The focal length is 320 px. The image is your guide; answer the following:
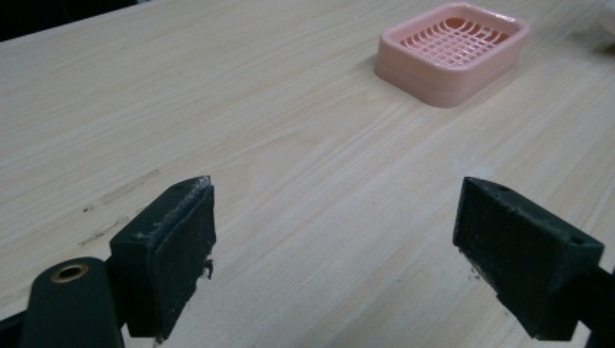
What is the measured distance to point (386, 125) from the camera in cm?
24.4

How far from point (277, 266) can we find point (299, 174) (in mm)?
66

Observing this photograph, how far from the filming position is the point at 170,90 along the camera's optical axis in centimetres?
28.1

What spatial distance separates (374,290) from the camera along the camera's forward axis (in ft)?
0.535

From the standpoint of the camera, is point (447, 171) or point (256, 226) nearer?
point (256, 226)

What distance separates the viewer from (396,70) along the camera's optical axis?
267mm

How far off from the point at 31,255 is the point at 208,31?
10.82 inches

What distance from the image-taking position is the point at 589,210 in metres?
0.190

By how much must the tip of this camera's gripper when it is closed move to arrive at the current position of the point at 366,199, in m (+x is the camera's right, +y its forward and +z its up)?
(0.028, 0.087, -0.008)

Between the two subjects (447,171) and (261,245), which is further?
(447,171)

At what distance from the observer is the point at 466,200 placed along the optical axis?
9.1cm

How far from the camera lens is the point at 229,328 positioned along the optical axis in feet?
0.501

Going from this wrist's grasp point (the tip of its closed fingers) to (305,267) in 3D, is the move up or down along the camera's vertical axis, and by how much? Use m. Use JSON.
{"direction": "down", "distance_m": 0.043}

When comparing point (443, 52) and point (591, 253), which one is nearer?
point (591, 253)

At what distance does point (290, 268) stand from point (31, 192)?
185mm

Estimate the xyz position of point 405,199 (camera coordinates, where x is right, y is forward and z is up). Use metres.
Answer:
(0.062, 0.199, -0.016)

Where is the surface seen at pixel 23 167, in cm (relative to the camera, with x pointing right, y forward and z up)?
(-20.4, 22.5, 0.5)

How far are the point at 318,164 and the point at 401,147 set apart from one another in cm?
6.2

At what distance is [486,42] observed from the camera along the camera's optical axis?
11.53 inches

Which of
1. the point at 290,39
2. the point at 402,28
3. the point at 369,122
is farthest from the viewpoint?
the point at 290,39

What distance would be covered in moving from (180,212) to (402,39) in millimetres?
275

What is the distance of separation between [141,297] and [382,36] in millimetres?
266

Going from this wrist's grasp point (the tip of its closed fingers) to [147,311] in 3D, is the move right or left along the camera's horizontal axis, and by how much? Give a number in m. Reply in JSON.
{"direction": "left", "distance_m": 0.043}

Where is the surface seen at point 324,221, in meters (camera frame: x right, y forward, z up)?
(0.010, 0.191, -0.028)

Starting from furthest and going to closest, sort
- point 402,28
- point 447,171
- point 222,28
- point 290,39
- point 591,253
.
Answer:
point 222,28, point 290,39, point 402,28, point 447,171, point 591,253

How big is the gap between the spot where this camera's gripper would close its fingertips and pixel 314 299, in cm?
7.4

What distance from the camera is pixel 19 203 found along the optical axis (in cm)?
20.4
